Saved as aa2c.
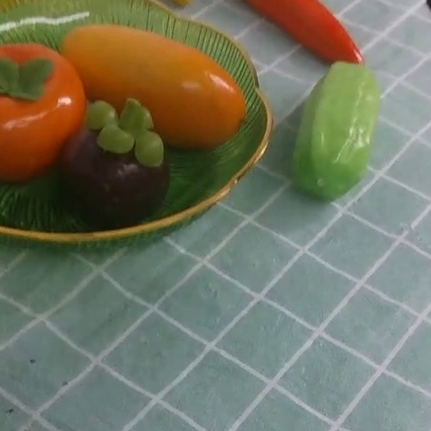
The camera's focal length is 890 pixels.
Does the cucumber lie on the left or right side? right
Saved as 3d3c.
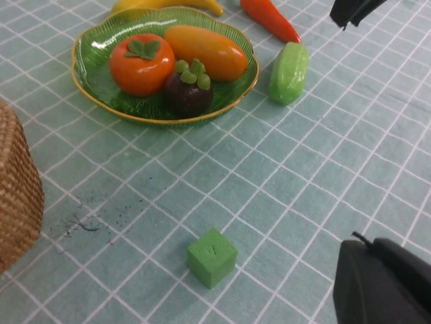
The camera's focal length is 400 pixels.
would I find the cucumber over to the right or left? right
